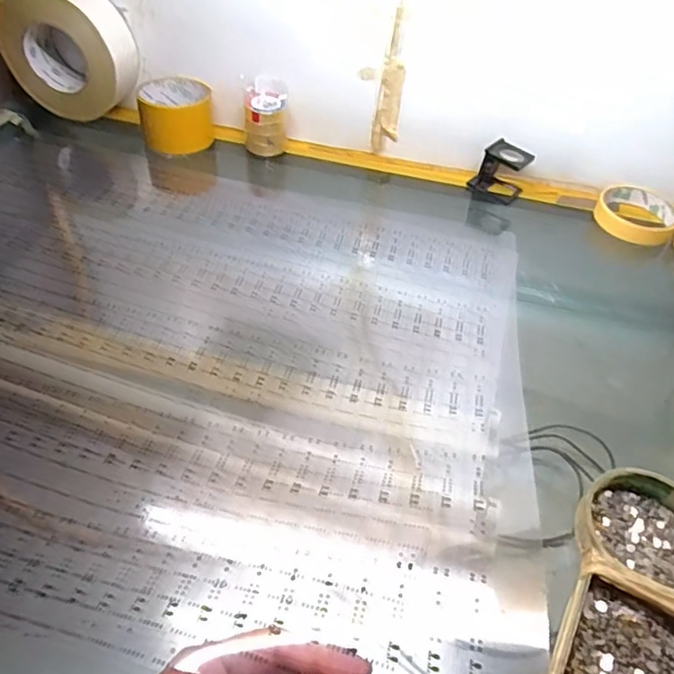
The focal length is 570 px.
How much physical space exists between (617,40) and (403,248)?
32.2 centimetres

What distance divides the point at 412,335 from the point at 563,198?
31.7 centimetres

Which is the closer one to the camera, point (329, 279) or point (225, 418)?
point (225, 418)

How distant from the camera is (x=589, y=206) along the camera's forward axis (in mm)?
661

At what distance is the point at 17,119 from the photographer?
2.331 feet

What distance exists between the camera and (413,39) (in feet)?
1.997

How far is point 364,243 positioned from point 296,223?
0.252 feet

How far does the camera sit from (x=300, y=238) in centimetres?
56.3

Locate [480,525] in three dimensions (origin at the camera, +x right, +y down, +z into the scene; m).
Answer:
(0.078, 0.102, 0.307)

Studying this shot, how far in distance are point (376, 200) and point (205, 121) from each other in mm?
230

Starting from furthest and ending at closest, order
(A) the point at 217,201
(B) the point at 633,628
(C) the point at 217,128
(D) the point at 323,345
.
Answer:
(C) the point at 217,128 > (A) the point at 217,201 > (D) the point at 323,345 > (B) the point at 633,628

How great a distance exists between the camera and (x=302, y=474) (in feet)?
1.169

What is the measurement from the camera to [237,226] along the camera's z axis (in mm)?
567

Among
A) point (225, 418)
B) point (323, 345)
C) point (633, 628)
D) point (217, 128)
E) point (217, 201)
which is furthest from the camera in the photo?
point (217, 128)

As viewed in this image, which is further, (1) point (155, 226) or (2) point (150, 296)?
(1) point (155, 226)

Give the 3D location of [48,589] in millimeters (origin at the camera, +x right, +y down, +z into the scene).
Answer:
(-150, 131, 294)

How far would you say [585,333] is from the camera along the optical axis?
72.7 centimetres

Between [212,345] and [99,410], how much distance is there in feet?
0.320

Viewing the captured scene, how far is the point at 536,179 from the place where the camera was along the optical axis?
0.683 m

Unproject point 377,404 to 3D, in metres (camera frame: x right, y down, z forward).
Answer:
(0.030, 0.050, 0.412)

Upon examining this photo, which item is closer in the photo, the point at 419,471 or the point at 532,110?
the point at 419,471

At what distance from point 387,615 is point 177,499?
0.150m

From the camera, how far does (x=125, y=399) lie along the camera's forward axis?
0.410 m
